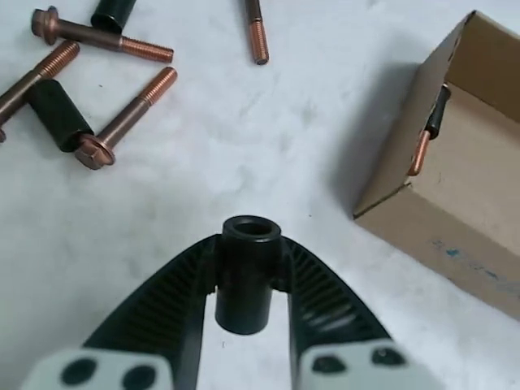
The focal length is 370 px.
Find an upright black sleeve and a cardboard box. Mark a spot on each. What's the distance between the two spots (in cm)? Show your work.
Upright black sleeve: pixel (246, 277), depth ~ 11.8 cm
Cardboard box: pixel (464, 188), depth ~ 23.2 cm
Gap across the image ~ 13.4 cm
Depth gap = 23.2 - 11.8 = 11.4 cm
Total distance = sqrt(gap across the image**2 + depth gap**2) = sqrt(13.4**2 + 11.4**2) = 17.6 cm
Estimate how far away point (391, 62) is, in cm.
26.5
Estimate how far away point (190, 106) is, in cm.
21.3
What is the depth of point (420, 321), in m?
0.194
